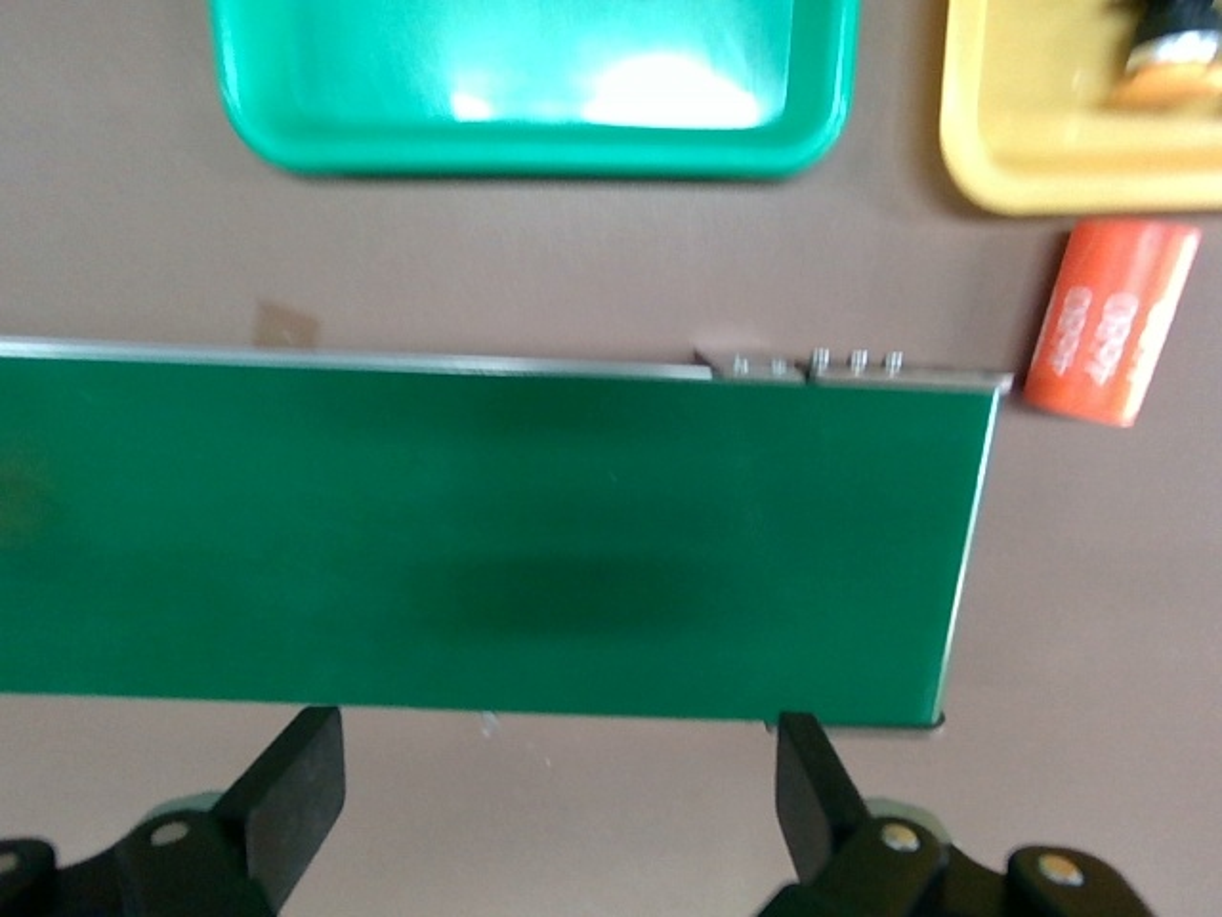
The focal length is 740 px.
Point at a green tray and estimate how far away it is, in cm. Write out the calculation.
Position in the image: (451, 86)
Opposite edges: (220, 88), (850, 88)
Size in pixels = 850 - 220 = 630 px
True size ≈ 25.2 cm
Depth = focal length · true size / size in pixels = 740 · 25.2 / 630 = 29.6 cm
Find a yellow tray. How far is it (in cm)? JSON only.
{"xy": [1033, 138], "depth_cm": 31.9}
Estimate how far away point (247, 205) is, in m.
0.327
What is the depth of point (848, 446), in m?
0.287
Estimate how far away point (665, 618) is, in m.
0.305
